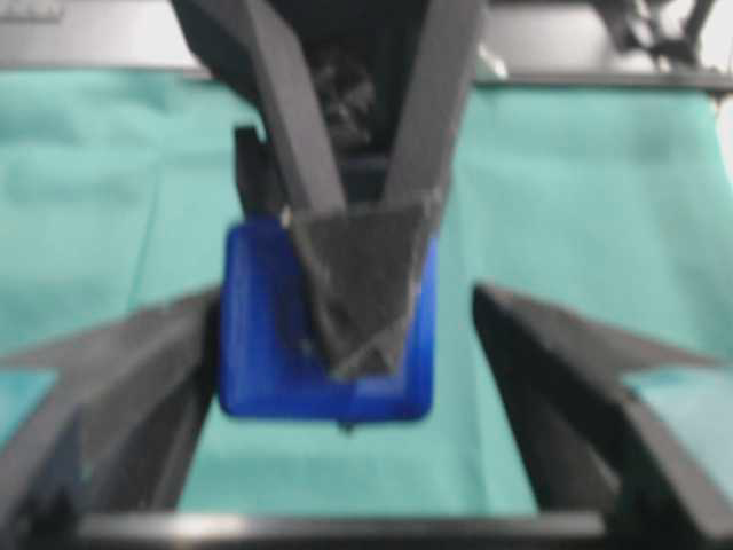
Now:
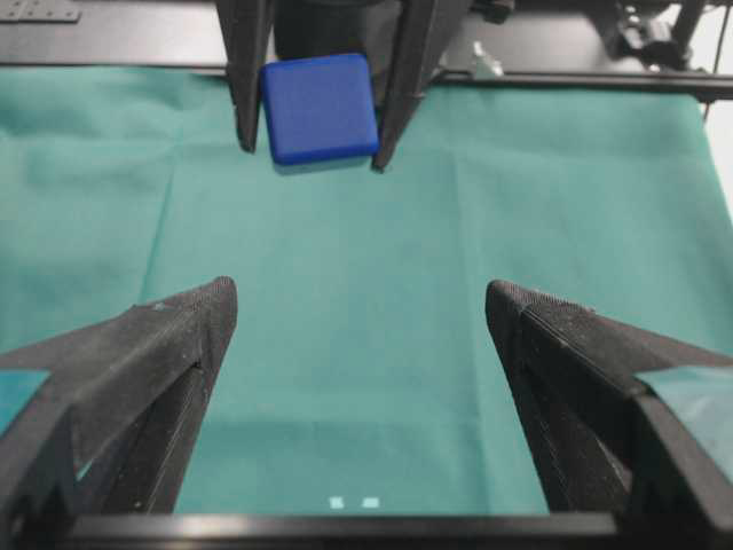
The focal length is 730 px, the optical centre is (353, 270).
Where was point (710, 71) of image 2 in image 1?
[724, 70]
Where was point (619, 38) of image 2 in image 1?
[627, 33]
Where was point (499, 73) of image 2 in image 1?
[504, 74]
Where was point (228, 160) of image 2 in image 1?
[216, 168]
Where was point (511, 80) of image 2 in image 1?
[515, 81]
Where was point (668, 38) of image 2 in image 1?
[679, 35]
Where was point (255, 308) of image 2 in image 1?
hidden
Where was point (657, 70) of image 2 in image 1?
[668, 69]
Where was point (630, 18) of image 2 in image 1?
[639, 11]
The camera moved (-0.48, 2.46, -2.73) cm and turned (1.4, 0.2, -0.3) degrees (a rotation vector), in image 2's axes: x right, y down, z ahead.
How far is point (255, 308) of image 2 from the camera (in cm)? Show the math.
In image 1: hidden, so can't triangulate
Depth by eye ≈ 51.8 cm
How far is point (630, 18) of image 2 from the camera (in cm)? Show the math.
In image 1: (639, 11)
Lens distortion: small
With the camera's turn undone = (639, 11) rotated by (-1.4, -0.2, 0.3) degrees = (635, 33)
Shift in y = 33 − 18 = 15 px
Pixels from centre = 33 − 270 = -237 px
Depth = (focal length × move down − pixels from centre × move ahead) ÷ shift = (730 × 2.46 − (-237) × (-2.73)) ÷ 15 = (1795.8 − 647.01) ÷ 15 = 1148.79 ÷ 15 = 76.6 cm
